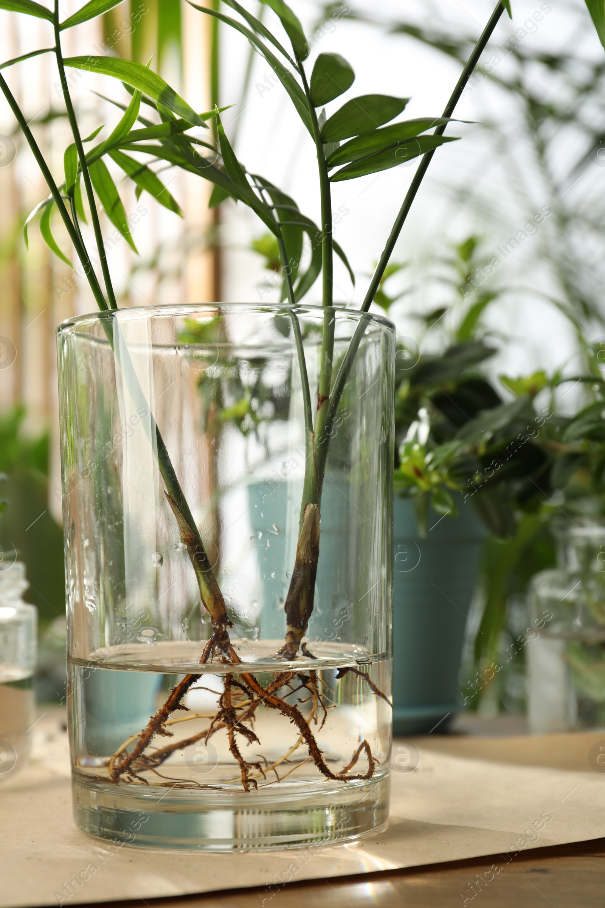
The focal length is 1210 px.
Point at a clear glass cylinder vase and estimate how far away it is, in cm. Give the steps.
Location: (280, 589)
Endpoints: (217, 303), (235, 848)
Apparent span = √((235 - 217)² + (848 - 303)²) = 545 px
Real span ≈ 15.5 cm
Depth = focal length · real span / apparent span = 1210 · 15.5 / 545 = 34.4 cm
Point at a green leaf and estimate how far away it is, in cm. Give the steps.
Location: (138, 82)
Endpoints: (67, 58), (207, 127)
Apparent span = √((207 - 67)² + (127 - 58)²) = 156 px
Real span ≈ 4.4 cm
Depth = focal length · real span / apparent span = 1210 · 4.4 / 156 = 34.1 cm
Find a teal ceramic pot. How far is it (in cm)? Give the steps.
Location: (431, 614)
Endpoints: (420, 734), (460, 498)
Apparent span = √((460 - 420)² + (734 - 498)²) = 239 px
Real span ≈ 10.4 cm
Depth = focal length · real span / apparent span = 1210 · 10.4 / 239 = 52.7 cm
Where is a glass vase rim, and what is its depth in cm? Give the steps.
Location: (222, 305)
Endpoints: (59, 324), (385, 316)
Apparent span = √((385 - 59)² + (324 - 316)²) = 326 px
Real span ≈ 9.3 cm
Depth = focal length · real span / apparent span = 1210 · 9.3 / 326 = 34.5 cm
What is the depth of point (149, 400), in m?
0.343
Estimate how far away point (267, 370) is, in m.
0.352
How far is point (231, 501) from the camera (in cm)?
34.8
